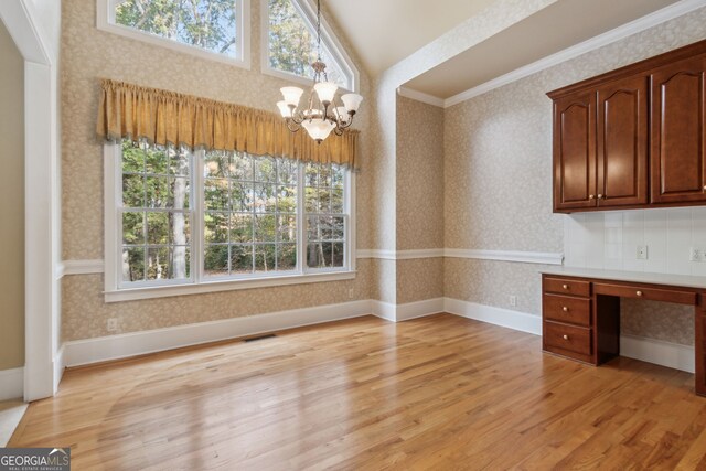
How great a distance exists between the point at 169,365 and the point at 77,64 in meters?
2.90

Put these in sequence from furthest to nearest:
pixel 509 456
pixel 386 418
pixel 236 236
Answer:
pixel 236 236, pixel 386 418, pixel 509 456

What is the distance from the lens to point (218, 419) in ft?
7.49

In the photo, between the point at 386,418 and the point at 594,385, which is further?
the point at 594,385

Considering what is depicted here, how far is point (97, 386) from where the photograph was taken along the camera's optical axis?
2.79m

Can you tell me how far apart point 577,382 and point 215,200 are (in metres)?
3.93

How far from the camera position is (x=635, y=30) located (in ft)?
10.8

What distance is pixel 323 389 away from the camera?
2.70 metres

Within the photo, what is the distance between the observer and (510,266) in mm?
4414

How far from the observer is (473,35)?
145 inches

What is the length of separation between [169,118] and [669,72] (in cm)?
448

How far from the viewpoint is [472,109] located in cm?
485

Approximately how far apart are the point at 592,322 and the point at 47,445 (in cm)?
414

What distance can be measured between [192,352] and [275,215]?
180cm

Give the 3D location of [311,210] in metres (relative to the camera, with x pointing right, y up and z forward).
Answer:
(-0.56, 0.34, 4.67)

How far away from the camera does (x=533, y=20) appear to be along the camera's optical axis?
324 centimetres

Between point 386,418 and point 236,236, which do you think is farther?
point 236,236

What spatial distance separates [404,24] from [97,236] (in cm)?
413

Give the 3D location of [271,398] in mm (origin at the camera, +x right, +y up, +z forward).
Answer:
(-603, -1215, 2568)

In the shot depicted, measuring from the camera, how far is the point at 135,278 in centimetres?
354

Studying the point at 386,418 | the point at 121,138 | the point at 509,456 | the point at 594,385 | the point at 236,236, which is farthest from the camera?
the point at 236,236

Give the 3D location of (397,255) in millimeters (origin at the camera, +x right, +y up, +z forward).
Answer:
(618, -275, 4777)

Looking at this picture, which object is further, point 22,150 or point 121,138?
point 121,138
